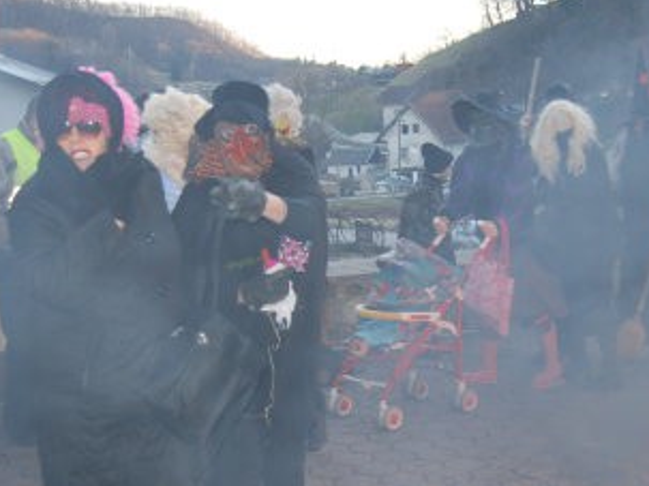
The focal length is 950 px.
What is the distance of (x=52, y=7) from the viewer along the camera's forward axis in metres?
66.6

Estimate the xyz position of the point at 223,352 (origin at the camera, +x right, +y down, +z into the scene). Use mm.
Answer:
(-360, 398, 3471)

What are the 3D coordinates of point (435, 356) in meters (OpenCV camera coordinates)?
(0.95, 0.97, 8.06)

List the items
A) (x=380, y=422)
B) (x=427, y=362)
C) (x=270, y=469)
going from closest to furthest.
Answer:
(x=270, y=469) → (x=380, y=422) → (x=427, y=362)

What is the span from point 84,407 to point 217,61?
78.6m

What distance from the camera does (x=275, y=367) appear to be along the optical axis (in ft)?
13.2

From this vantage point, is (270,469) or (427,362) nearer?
(270,469)

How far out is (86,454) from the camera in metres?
3.34

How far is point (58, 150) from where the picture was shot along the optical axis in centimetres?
345

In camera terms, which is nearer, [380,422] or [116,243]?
[116,243]

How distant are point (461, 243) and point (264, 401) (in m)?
7.73

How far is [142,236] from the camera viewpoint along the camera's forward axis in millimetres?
3462

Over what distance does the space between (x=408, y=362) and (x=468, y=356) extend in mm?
2130

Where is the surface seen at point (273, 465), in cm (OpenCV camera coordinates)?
(-23, 99, 420)

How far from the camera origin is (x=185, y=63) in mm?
72924

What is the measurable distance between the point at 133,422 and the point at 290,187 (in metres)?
1.31

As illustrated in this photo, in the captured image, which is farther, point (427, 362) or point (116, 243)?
point (427, 362)

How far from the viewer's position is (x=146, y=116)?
4.38m

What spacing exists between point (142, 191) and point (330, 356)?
433 centimetres

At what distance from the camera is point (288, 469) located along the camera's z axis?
4187 mm

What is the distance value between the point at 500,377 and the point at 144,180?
5.47m

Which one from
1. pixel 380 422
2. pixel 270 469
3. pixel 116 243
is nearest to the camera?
pixel 116 243

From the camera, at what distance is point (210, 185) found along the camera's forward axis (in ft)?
12.9
